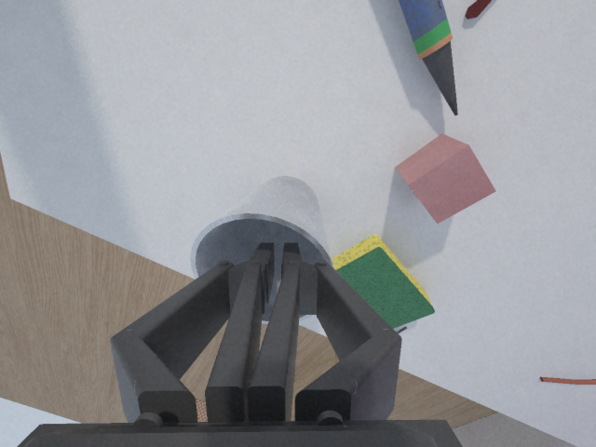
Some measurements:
(1) What distance separates the marker located at (x=433, y=43) from the camera? Measure in mm.
Solution: 130 mm.
(2) Would you say the block located at (x=445, y=177) or the sponge located at (x=384, y=282) is farther from the camera?
Solution: The sponge.
(3) I'd like the distance from the camera to the cup located at (x=248, y=234). Measure in mm.
Solution: 197 mm.
(4) I want to know how far the surface at (x=555, y=132) is from the camera. Measure in mm.
Solution: 160 mm.
(5) With the surface at (x=22, y=64) as zero, what's the depth of the surface at (x=3, y=264)? Measure in mm.
Solution: 1204 mm.
